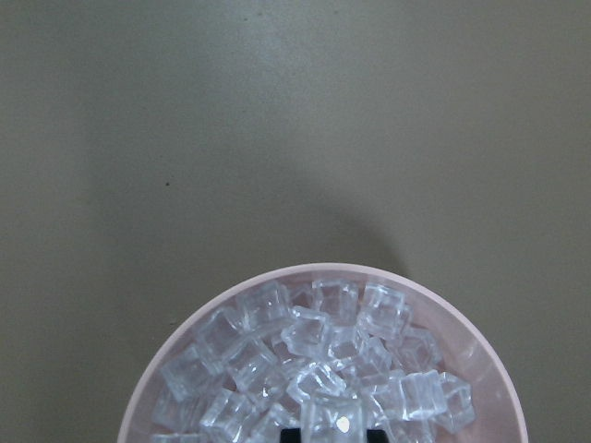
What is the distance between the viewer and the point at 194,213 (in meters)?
0.298

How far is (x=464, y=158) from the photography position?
12.37 inches

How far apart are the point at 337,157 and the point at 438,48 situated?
4.39 inches

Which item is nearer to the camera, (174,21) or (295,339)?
(295,339)

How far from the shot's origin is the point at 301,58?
1.009 feet

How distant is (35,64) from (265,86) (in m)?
0.159

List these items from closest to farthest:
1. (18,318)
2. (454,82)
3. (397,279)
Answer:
1. (397,279)
2. (18,318)
3. (454,82)

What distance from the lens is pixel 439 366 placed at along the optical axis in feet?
0.837

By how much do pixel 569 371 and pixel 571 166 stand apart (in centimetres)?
15.3

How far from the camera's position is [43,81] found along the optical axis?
29.3 centimetres

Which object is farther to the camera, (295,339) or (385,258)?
(385,258)

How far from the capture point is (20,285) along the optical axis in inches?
11.31

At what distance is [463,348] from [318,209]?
13.0cm

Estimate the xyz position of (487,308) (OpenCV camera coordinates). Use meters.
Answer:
(0.139, 0.065, 0.312)

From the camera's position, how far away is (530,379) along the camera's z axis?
1.024ft

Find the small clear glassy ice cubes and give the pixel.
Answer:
(304, 361)

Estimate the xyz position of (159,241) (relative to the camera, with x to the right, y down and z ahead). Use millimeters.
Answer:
(-95, 15, 295)

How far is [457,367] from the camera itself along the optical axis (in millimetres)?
249
